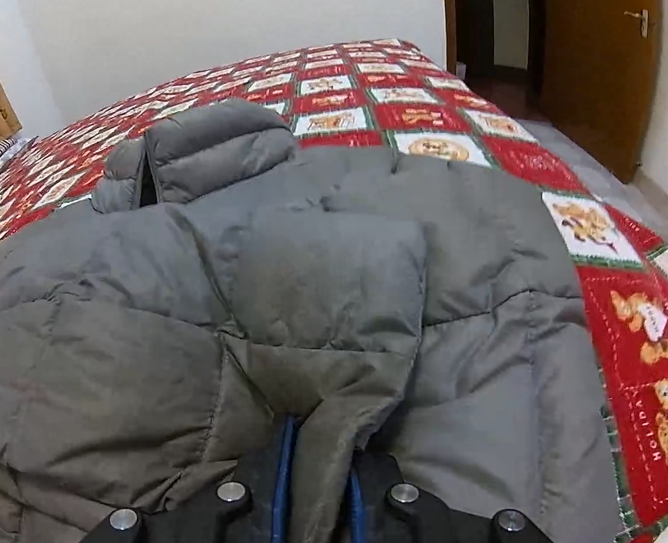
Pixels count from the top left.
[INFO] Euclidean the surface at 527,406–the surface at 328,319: 7.0 cm.
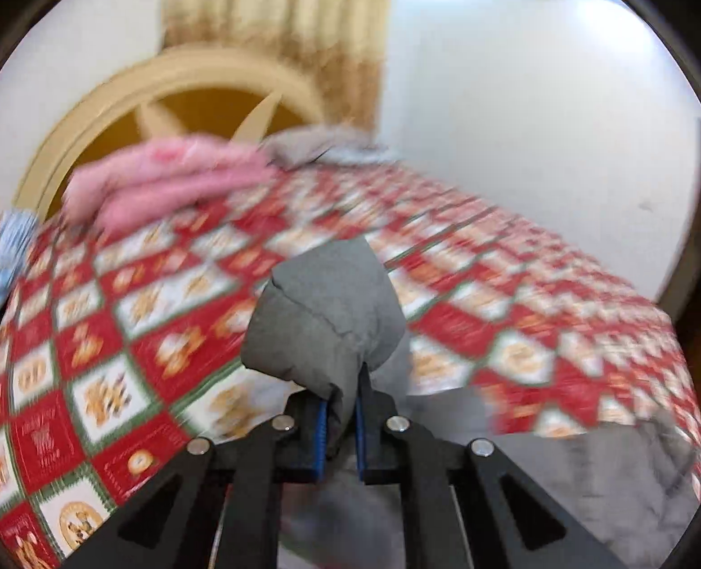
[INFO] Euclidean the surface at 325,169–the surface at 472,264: 83.7 cm.
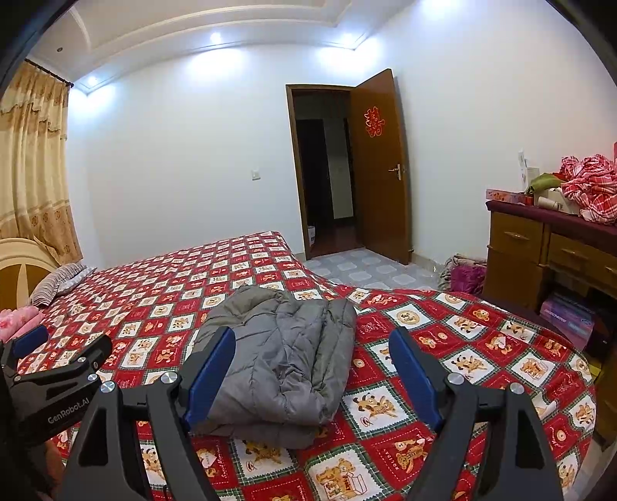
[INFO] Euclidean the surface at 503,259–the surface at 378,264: 161.8 cm.
